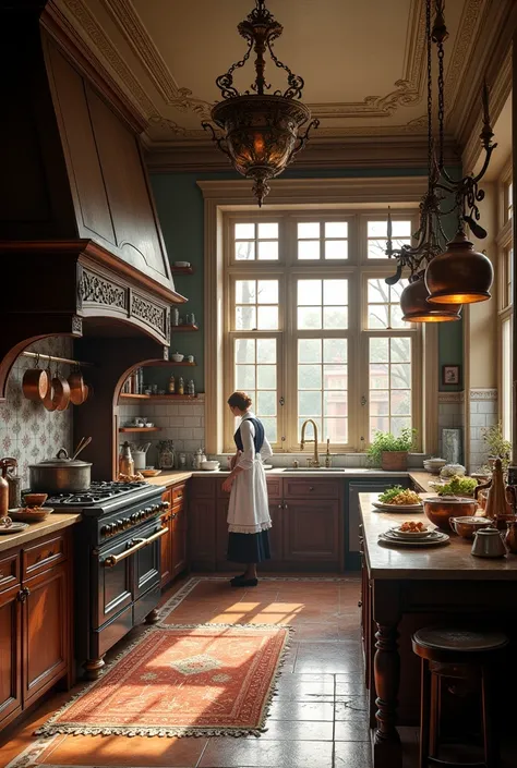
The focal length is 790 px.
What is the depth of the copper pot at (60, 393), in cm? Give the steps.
Opposite edges: (59, 376), (60, 411)
Actual size ≈ 24.8 cm
Apparent size = √((60 - 59)² + (411 - 376)²) = 35 px
Distance from the camera = focal length × actual size / apparent size = 790 × 24.8 / 35 = 559.8 cm
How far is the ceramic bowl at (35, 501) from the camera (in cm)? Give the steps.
Opposite edges: (23, 498), (46, 499)
Actual size ≈ 13.7 cm
Apparent size = √((46 - 23)² + (499 - 498)²) = 23 px
Distance from the camera = focal length × actual size / apparent size = 790 × 13.7 / 23 = 470.6 cm
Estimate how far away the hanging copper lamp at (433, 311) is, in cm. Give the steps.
Opposite edges: (400, 305), (460, 305)
Actual size ≈ 32.0 cm
Apparent size = 460 - 400 = 60 px
Distance from the camera = focal length × actual size / apparent size = 790 × 32.0 / 60 = 421.3 cm
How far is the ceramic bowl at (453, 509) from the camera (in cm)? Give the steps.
Opposite edges: (423, 508), (477, 508)
Actual size ≈ 28.1 cm
Apparent size = 477 - 423 = 54 px
Distance from the camera = focal length × actual size / apparent size = 790 × 28.1 / 54 = 411.1 cm
